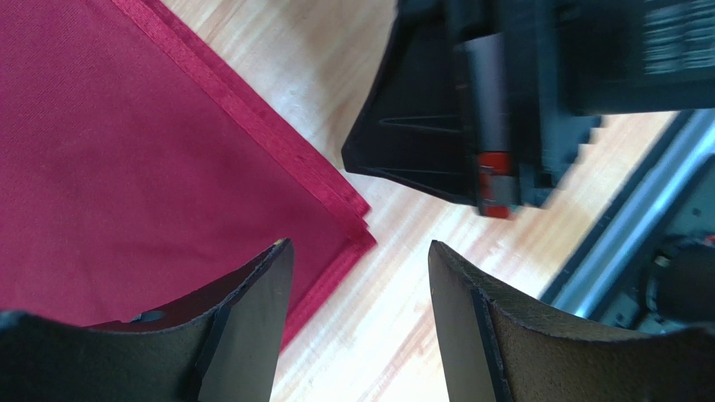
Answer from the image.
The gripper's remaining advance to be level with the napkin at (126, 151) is 34 millimetres.
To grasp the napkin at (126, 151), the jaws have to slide left.
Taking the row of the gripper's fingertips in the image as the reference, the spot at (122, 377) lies below it.
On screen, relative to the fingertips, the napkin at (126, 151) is higher.
